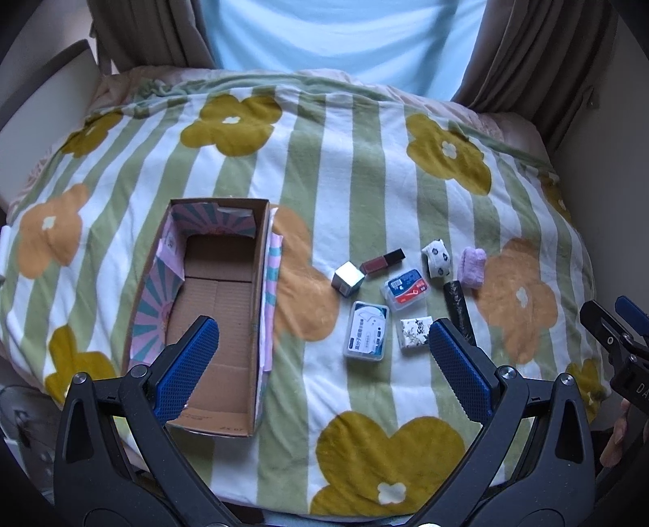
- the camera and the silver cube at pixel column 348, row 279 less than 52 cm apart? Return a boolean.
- true
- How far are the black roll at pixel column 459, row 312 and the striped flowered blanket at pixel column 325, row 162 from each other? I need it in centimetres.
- 39.7 cm
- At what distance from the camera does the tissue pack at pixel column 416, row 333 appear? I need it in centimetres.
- 36.5 cm
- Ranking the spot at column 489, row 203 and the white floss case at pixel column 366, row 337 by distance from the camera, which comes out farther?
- the spot at column 489, row 203
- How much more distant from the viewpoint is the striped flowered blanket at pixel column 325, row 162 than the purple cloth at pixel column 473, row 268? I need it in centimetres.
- 8.3 cm
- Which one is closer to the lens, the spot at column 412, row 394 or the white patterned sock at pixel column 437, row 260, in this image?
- the spot at column 412, row 394
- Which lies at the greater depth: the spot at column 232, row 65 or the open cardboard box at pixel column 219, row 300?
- the spot at column 232, row 65
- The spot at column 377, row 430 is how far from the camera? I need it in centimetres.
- 28.6 cm
